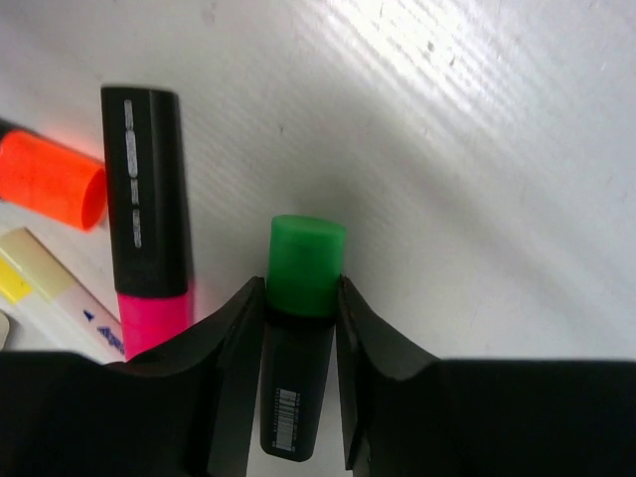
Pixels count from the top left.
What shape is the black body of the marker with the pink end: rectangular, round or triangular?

Rectangular

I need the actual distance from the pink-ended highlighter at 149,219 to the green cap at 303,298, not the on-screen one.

0.059 meters

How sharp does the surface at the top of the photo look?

Soft and slightly blurry

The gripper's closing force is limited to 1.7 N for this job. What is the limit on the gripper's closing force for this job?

The closing force is limited to 1.7 N.

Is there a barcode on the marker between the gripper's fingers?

Yes, there is a barcode on its black part.

